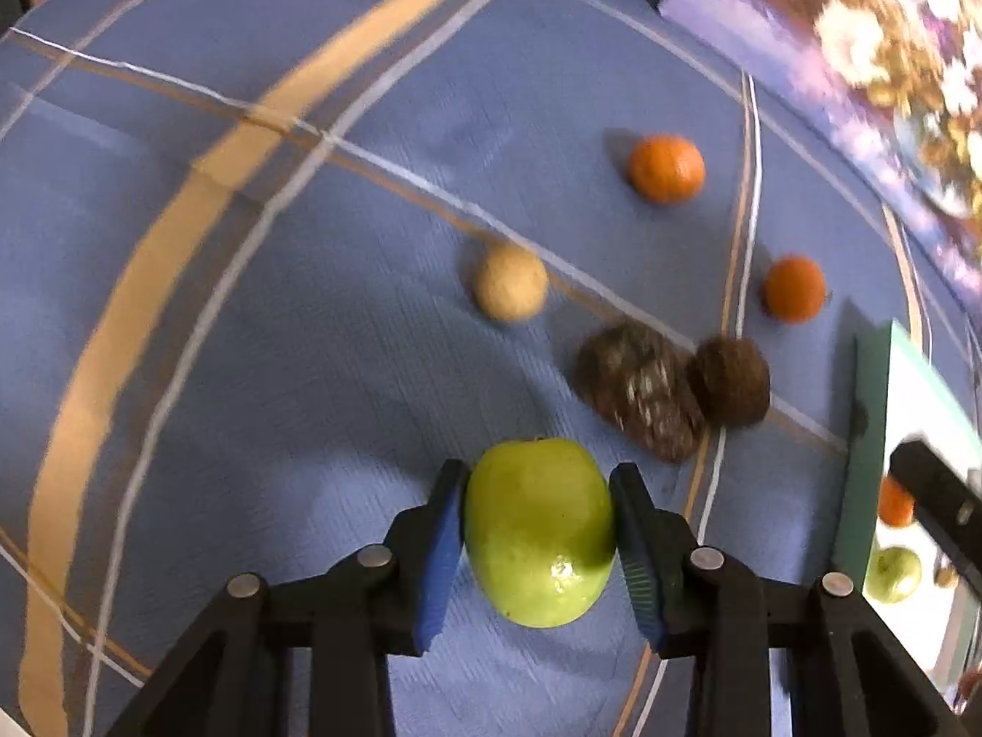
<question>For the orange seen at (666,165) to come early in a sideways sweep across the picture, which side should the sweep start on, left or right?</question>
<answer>right</answer>
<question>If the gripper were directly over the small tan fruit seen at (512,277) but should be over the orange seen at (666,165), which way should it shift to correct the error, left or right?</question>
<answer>right</answer>
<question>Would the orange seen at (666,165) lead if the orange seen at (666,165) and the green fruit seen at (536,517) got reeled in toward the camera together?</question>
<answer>no</answer>
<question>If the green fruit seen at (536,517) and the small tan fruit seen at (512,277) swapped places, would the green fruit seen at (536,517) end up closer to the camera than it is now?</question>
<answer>no</answer>
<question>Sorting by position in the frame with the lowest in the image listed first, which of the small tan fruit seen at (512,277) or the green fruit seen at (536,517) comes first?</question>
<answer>the green fruit</answer>
